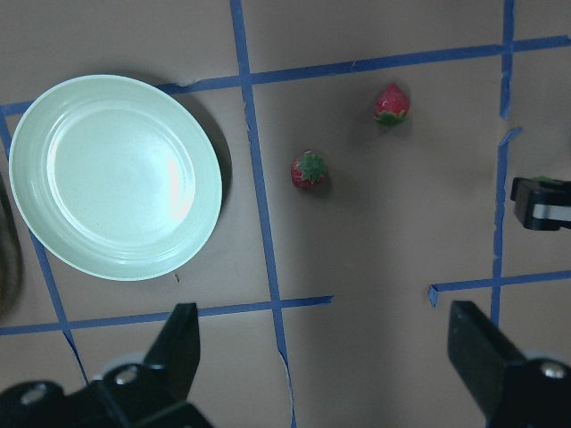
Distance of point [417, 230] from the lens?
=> Approx. 427 millimeters
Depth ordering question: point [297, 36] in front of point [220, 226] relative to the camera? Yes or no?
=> Yes
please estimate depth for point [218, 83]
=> Approx. 381 millimeters
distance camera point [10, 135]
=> Approx. 396 millimeters
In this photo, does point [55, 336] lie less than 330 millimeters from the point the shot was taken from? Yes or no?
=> No
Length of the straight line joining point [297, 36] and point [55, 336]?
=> Approx. 412 millimeters
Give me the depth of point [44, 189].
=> Approx. 400 millimeters
